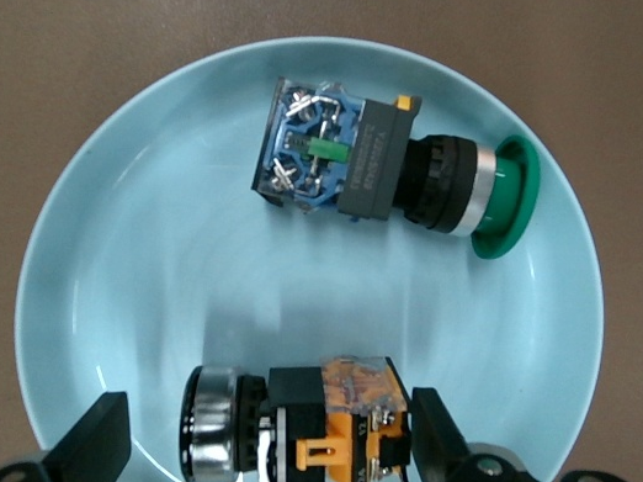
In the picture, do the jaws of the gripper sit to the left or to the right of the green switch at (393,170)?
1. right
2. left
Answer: 2
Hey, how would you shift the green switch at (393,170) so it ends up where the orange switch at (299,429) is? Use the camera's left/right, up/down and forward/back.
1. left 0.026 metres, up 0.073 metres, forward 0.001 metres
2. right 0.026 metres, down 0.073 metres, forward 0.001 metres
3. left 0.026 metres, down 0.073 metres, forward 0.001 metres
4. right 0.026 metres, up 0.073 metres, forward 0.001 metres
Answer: 3
